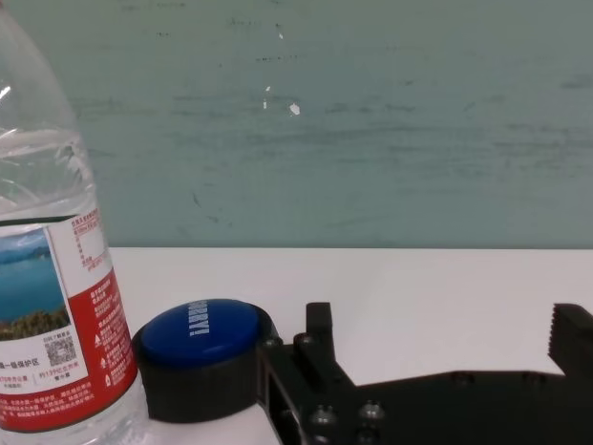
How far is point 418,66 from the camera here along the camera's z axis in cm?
44.6

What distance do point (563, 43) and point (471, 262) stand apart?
171 millimetres

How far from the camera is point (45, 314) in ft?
0.739

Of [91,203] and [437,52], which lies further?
[437,52]

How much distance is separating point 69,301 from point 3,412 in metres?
0.054

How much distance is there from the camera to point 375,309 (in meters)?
0.393

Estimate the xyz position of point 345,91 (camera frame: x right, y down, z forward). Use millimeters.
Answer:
(39, -106, 467)

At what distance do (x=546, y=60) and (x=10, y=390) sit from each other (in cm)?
39.3

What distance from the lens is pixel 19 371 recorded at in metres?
0.228

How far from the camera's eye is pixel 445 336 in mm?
349

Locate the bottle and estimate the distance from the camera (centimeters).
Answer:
(46,253), 22.2 centimeters

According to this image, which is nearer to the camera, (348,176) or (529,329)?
(529,329)

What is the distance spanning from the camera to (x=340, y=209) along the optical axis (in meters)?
0.502

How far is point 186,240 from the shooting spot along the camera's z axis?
55.7 cm

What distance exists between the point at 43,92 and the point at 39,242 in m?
0.058

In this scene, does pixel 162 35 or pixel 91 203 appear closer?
pixel 91 203

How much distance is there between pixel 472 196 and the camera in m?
0.466

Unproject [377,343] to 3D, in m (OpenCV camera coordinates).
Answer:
(0.049, 0.074, 0.350)

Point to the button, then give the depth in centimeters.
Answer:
[203, 363], 28.5 centimeters
